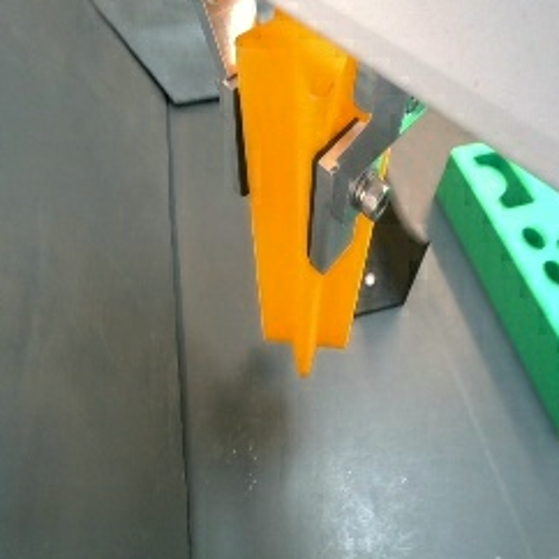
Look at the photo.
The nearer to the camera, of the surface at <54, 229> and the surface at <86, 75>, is the surface at <54, 229>.
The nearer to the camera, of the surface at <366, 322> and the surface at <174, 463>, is the surface at <174, 463>.
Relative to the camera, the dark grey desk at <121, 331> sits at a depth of 29.1 cm.
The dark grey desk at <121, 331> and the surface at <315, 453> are 17.7 cm apart.
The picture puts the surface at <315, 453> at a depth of 30.0 cm.
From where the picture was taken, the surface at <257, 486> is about 28.8 cm away.
